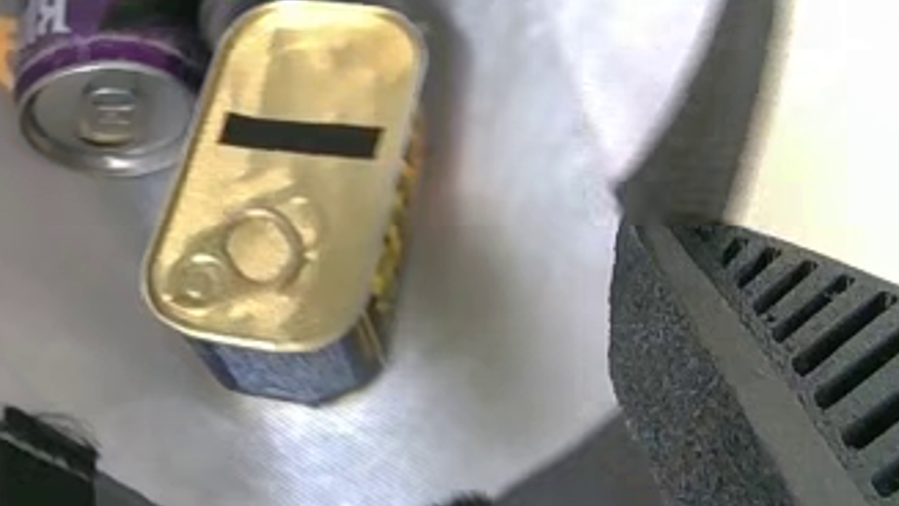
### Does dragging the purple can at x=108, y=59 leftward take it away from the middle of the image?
Yes.

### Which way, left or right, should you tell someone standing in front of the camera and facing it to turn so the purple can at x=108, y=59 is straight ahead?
Right.

